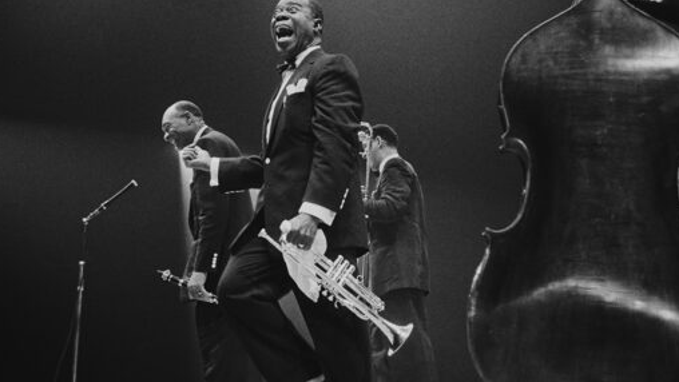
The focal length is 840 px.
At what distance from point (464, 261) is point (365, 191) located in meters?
1.28

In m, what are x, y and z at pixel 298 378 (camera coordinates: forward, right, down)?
(2.81, -0.13, 0.62)

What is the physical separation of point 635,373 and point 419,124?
468 cm

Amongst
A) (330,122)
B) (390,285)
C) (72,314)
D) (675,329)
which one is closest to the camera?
(675,329)

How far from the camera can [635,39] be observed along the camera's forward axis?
168 cm

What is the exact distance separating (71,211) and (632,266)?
5.01 meters

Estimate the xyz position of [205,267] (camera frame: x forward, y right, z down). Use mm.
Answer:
(4387, -696, 398)

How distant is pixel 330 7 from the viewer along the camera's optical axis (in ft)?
20.1

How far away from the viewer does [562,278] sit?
5.27 ft

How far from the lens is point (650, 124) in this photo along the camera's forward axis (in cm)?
165

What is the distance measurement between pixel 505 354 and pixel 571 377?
0.13 m

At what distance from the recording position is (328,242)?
2.83m

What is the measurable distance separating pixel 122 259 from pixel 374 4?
2597 millimetres

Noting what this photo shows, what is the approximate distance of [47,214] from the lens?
19.5 feet

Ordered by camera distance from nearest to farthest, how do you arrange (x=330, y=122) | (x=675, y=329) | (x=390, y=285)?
(x=675, y=329) → (x=330, y=122) → (x=390, y=285)

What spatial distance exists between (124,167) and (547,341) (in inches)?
191

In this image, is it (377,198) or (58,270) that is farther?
(58,270)

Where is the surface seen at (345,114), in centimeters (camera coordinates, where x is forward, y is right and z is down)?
(285, 2, -26)

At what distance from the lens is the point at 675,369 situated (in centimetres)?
155

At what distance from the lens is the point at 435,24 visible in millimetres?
6121

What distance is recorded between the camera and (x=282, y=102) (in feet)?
9.68

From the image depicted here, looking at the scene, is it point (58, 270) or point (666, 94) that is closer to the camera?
point (666, 94)

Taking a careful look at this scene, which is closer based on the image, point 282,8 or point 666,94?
point 666,94
